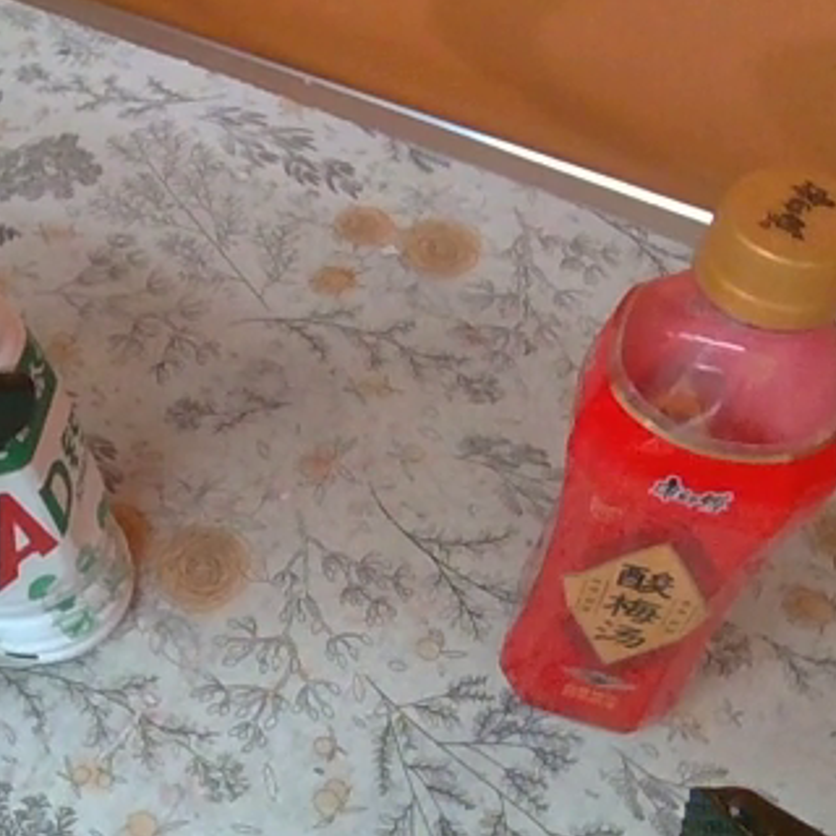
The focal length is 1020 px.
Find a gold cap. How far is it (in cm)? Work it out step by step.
Pixel: (790, 236)
Opposite edges: (753, 323), (820, 172)
Apparent span = √((820 − 753)² + (323 − 172)²) = 165 px
Real span ≈ 3.2 cm
Depth = focal length × real span ÷ apparent span = 1020 × 3.2 ÷ 165 = 19.8 cm
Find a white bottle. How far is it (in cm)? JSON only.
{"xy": [24, 542], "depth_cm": 32.0}
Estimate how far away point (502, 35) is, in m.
0.512
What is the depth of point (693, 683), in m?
0.373
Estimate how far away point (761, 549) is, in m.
0.247
